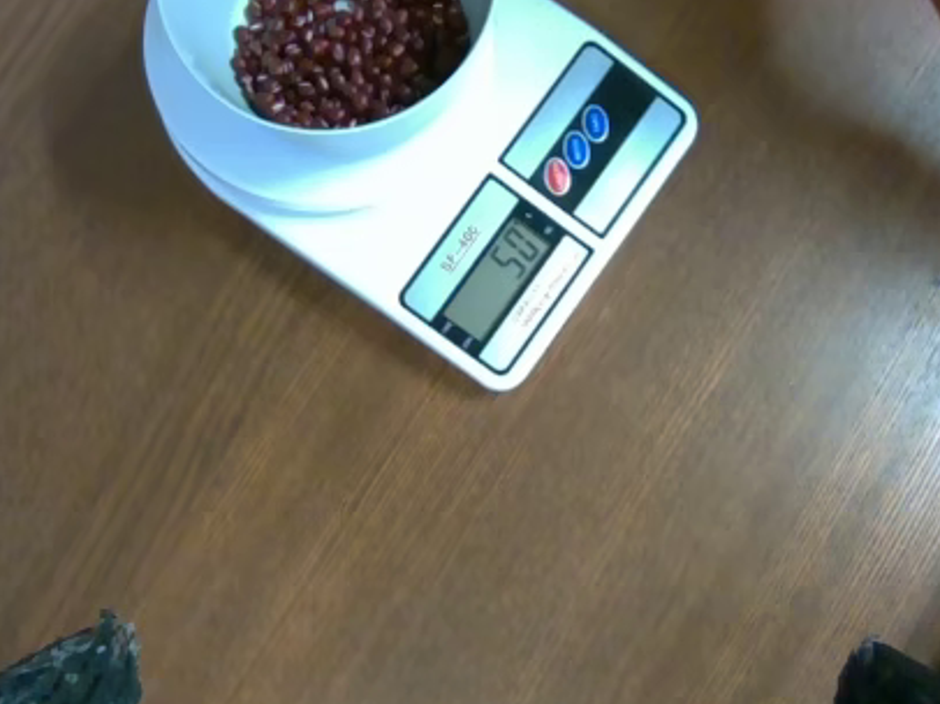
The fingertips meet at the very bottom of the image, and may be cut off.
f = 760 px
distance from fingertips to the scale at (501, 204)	10.0 in
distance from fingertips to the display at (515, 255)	9.6 in
